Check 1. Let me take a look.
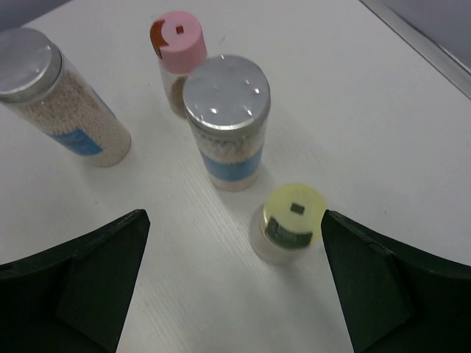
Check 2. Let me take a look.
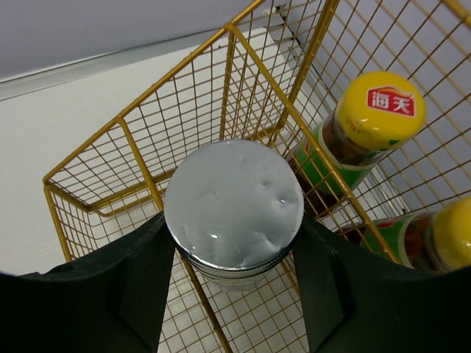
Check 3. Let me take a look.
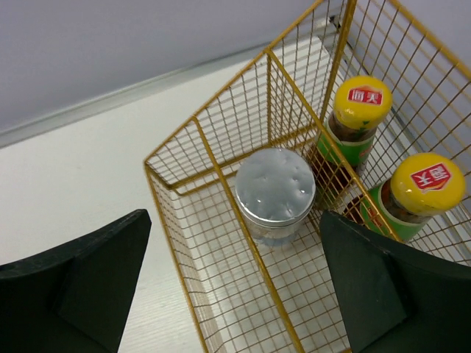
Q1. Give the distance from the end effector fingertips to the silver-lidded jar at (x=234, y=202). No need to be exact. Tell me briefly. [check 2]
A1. approx 4cm

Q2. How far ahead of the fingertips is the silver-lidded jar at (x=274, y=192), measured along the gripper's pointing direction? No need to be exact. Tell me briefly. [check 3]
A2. Approx. 4cm.

